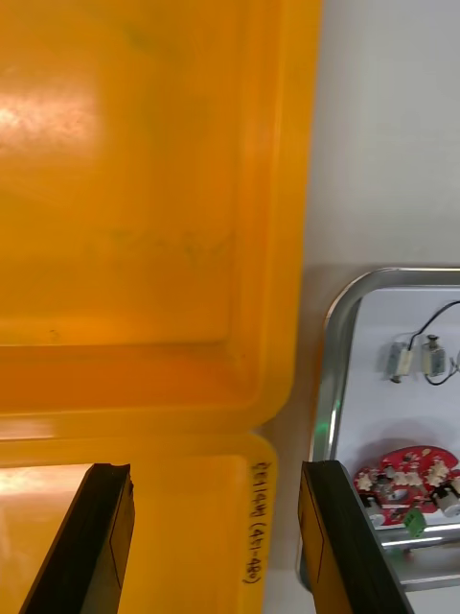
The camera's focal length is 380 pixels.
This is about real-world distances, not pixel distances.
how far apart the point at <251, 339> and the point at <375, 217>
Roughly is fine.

Somewhere around 5 inches.

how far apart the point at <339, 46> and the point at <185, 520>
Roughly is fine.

Somewhere around 13 inches.

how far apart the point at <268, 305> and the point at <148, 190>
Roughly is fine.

Somewhere around 4 inches.

